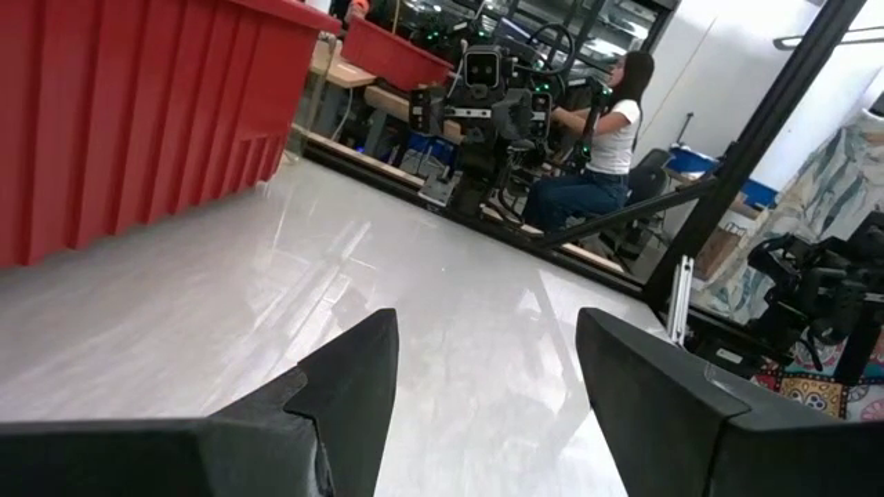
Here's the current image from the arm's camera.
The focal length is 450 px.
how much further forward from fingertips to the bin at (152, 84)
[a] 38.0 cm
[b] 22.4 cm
[b] 22.4 cm
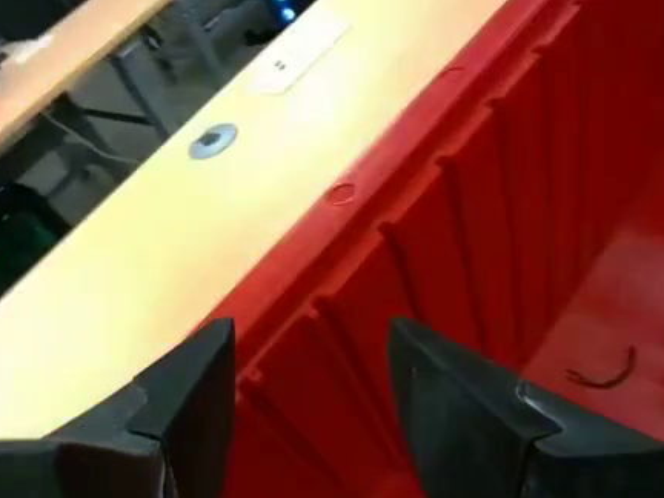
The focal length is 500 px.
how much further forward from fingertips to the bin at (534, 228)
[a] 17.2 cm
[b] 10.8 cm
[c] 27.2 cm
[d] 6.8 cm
[b] 10.8 cm
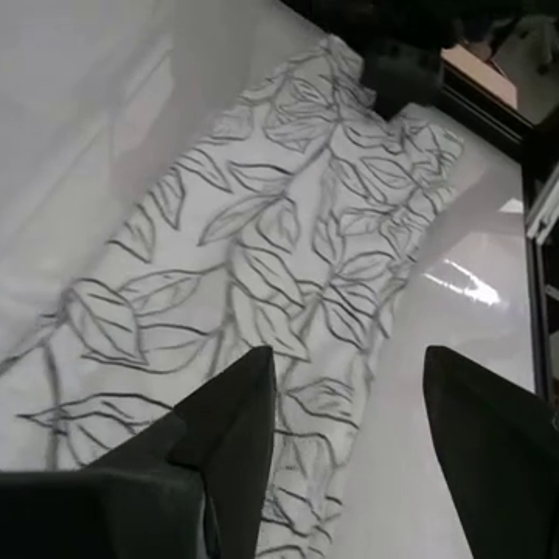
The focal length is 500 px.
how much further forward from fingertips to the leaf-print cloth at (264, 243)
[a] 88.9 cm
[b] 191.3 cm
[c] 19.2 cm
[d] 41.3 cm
[c] 19.2 cm
